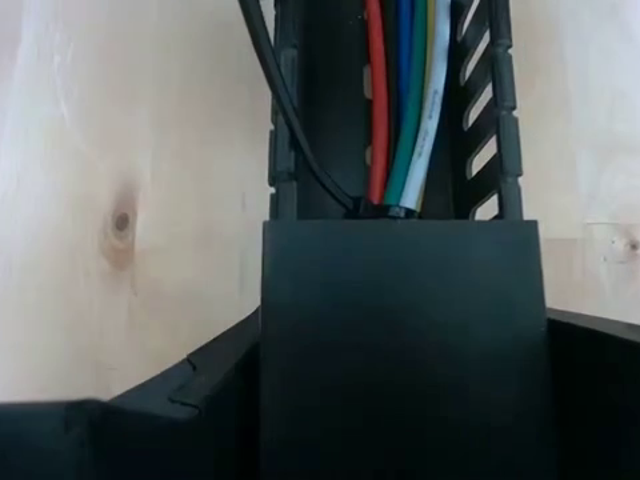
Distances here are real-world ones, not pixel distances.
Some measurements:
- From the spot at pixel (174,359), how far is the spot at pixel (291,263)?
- about 0.059 metres
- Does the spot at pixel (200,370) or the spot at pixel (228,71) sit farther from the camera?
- the spot at pixel (228,71)
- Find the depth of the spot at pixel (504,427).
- about 0.061 metres
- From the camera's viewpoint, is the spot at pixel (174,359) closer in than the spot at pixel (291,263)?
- no
